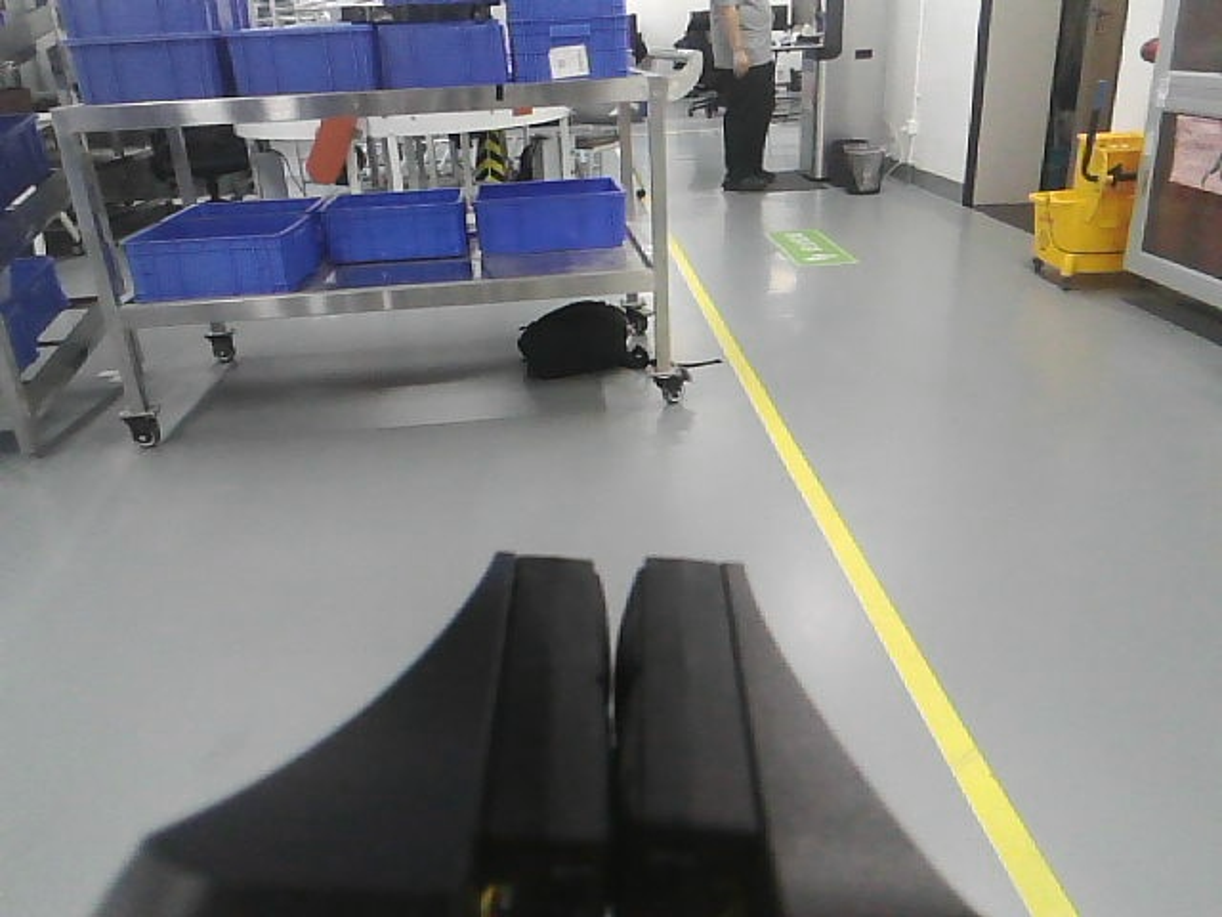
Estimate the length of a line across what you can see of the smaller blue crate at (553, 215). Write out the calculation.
Actual size ≈ 44.1 cm
Endpoints: (478, 220), (625, 212)
Apparent size = √((625 - 478)² + (220 - 212)²) = 147 px
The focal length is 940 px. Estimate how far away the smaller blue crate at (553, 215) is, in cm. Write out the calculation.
Distance from the camera = focal length × actual size / apparent size = 940 × 44.1 / 147 = 282.0 cm
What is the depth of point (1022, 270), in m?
3.655
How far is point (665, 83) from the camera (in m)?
2.301
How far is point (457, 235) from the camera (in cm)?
276.8
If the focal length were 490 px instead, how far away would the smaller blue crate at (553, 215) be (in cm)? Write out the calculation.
Distance from the camera = focal length × actual size / apparent size = 490 × 44.1 / 147 = 147.0 cm
